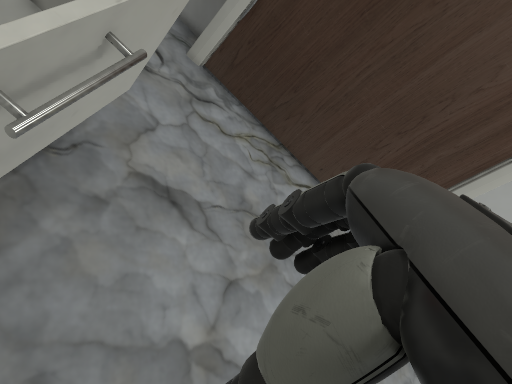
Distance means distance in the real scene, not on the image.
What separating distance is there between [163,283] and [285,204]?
68.0 centimetres

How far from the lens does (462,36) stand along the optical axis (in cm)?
93.4

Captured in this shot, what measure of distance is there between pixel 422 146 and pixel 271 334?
1.161 meters

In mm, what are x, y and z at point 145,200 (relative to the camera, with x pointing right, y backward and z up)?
(-240, -844, -18)

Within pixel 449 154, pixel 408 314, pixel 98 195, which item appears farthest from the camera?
pixel 449 154

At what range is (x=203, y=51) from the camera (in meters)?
1.163

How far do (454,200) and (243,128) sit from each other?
113.6 cm

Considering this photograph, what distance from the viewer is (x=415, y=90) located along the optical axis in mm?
1043

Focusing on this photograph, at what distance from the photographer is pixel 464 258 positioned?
64 millimetres

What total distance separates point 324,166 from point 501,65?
1.798 feet

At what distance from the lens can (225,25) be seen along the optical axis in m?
1.094

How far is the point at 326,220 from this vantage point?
0.446ft

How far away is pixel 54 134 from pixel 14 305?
27.2 cm

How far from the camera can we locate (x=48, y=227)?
2.253ft

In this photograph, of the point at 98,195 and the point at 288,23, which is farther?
the point at 288,23

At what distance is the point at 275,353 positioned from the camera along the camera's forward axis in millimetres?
82

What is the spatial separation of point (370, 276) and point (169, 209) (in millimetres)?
829

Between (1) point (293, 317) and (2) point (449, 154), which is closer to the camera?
(1) point (293, 317)

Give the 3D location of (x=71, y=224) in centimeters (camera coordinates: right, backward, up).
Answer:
(-34.0, -71.6, -6.0)

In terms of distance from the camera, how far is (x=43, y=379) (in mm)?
580

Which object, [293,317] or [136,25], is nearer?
[293,317]

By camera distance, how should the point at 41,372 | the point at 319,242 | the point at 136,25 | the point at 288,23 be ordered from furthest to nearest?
1. the point at 288,23
2. the point at 41,372
3. the point at 136,25
4. the point at 319,242

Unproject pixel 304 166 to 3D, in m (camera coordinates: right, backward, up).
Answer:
(0.165, -1.321, 0.087)
